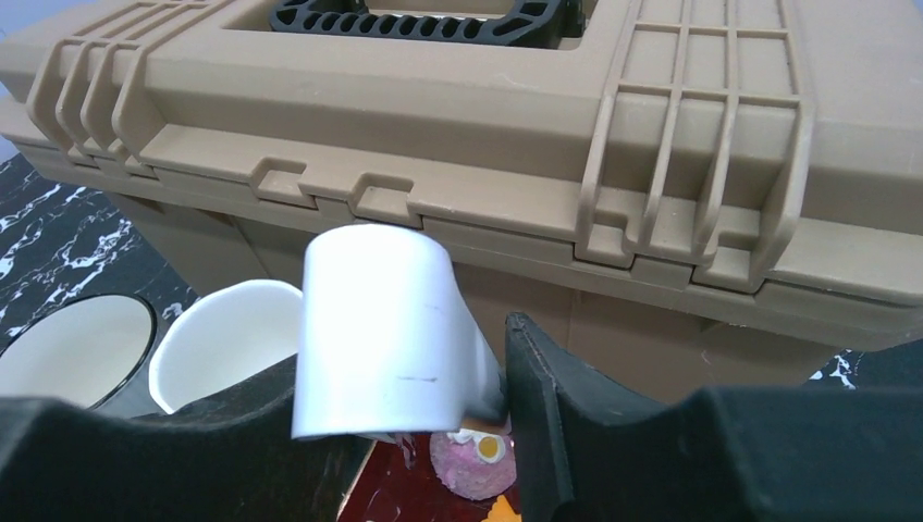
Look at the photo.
How far sideways must you move the gripper to be aligned with the white mug at (398,374)? Report lengths in cm. Use a full sentence.
Answer: The horizontal offset in the image from the tool tip to the white mug at (398,374) is 0.3 centimeters to the left.
